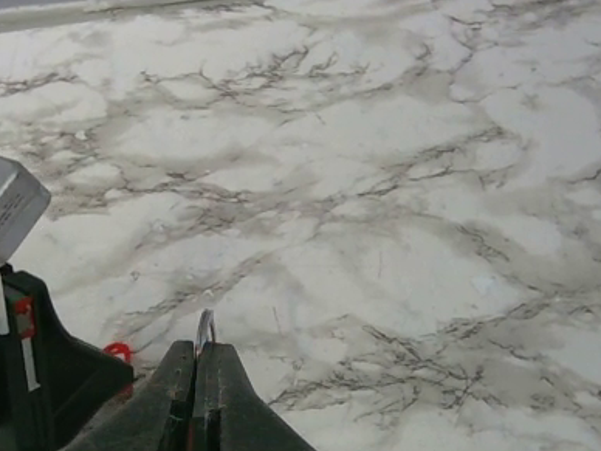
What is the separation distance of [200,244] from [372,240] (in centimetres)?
12.6

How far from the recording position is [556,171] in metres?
0.479

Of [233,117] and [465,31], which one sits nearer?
[233,117]

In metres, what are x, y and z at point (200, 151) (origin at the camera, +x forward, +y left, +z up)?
(0.499, 0.082, 0.060)

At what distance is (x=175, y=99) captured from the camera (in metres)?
0.531

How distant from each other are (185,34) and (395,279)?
1.019 ft

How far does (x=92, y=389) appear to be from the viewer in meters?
0.336

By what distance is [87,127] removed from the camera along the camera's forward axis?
517mm

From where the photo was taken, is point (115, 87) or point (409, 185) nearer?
point (409, 185)

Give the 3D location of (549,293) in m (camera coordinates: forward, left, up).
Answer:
(0.425, -0.165, -0.046)

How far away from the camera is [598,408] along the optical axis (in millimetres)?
383

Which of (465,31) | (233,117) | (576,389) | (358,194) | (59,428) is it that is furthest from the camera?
(465,31)

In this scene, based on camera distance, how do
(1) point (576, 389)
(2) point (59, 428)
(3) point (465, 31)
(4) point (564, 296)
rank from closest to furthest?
(2) point (59, 428)
(1) point (576, 389)
(4) point (564, 296)
(3) point (465, 31)

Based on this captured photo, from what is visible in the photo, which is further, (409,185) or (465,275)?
(409,185)

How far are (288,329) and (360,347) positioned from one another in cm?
4.9

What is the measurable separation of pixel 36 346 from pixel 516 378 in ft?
0.950

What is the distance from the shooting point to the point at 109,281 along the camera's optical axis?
1.432 feet

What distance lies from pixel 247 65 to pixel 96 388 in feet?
1.059

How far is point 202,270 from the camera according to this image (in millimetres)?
440

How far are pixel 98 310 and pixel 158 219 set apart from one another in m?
0.085

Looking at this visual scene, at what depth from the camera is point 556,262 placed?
1.435 feet

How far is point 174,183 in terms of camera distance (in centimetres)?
48.3

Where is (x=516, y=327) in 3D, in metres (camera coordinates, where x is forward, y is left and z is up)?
(0.412, -0.140, -0.067)
